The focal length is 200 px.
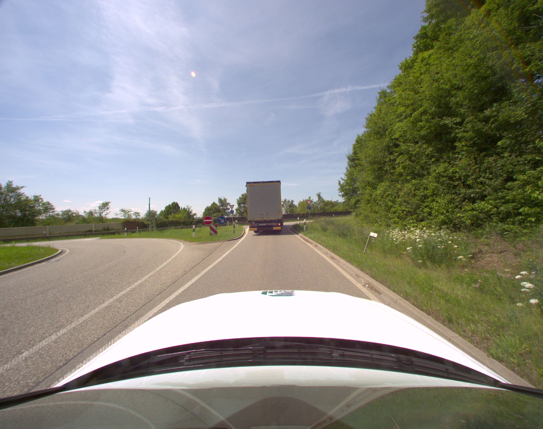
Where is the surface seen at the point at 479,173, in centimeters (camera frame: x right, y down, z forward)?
(707, -136, 703)

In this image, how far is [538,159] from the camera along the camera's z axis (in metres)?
5.54

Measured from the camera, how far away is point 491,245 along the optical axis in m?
5.84

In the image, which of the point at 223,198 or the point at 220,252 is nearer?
the point at 220,252

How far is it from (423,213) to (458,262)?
15.4 feet

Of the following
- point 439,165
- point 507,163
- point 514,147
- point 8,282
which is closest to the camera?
point 8,282

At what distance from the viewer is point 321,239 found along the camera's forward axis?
10.2 metres

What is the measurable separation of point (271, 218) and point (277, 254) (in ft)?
23.9

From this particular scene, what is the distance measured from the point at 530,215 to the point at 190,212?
49069 mm

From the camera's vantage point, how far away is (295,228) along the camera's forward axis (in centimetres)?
1822

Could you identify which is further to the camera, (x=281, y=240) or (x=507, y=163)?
(x=281, y=240)

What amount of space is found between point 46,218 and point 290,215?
47.0 m

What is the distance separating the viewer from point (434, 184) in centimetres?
848

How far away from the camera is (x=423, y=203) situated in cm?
975

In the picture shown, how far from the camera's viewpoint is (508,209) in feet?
19.3

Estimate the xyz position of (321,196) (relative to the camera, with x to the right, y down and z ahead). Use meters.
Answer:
(15.67, -5.72, 69.48)

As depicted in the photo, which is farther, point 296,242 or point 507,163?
point 296,242

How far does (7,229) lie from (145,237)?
83.9ft

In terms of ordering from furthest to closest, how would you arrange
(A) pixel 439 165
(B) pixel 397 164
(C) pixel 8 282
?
(B) pixel 397 164
(A) pixel 439 165
(C) pixel 8 282

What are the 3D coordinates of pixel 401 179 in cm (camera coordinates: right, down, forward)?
(706, -186, 1139)

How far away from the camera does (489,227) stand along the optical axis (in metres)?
6.38

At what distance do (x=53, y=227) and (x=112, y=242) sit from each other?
24.3 m

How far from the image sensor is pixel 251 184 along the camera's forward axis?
15017 mm
